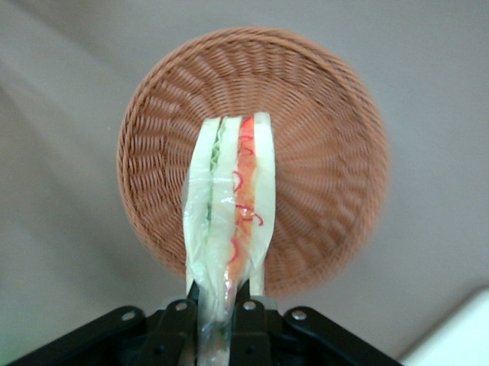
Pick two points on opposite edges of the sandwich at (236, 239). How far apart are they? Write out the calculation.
True size ≈ 4.2 cm
Edge pixels: (184, 239), (270, 239)
Apparent size = 270 − 184 = 86 px
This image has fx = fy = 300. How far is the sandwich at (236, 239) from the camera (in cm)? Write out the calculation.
Depth = focal length × true size ÷ apparent size = 300 × 4.2 ÷ 86 = 14.7 cm
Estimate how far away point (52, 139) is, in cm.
40.4
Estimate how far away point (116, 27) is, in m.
0.366
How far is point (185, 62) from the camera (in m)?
0.312
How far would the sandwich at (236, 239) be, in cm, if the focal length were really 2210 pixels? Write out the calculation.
Depth = focal length × true size ÷ apparent size = 2210 × 4.2 ÷ 86 = 107.9 cm
